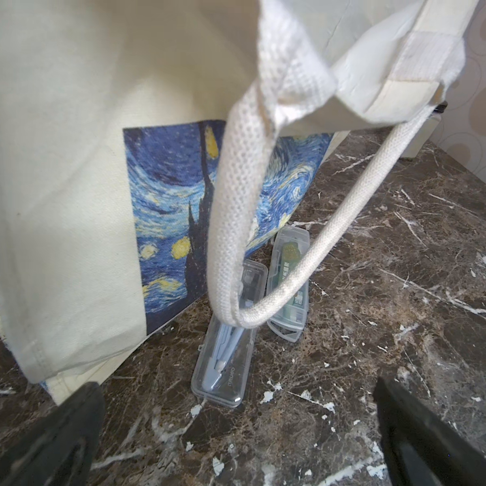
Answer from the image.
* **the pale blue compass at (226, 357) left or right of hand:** left
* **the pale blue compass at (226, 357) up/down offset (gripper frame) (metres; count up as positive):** -0.107
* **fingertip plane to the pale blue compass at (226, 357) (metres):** 0.110
